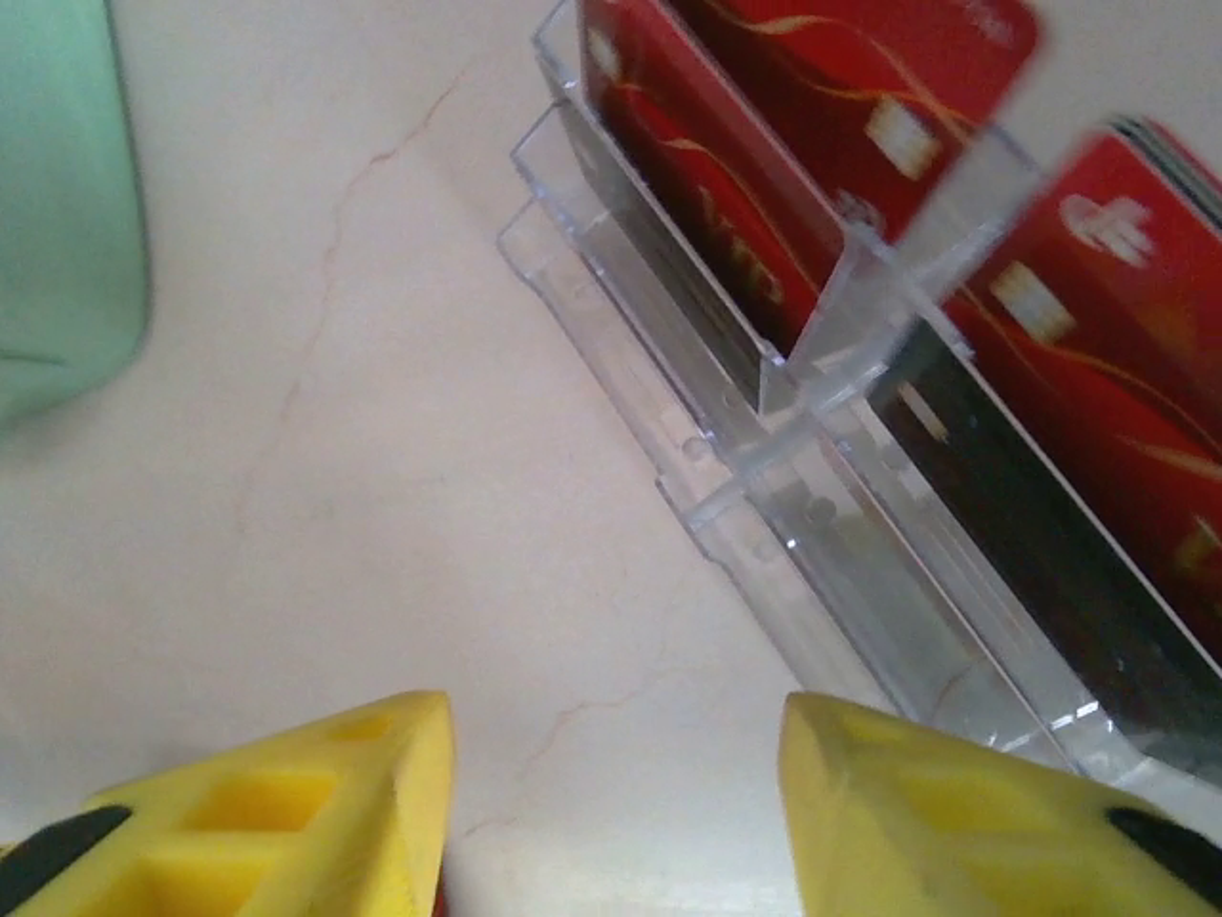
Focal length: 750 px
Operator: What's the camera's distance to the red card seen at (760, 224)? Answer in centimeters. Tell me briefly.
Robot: 14.2 cm, roughly.
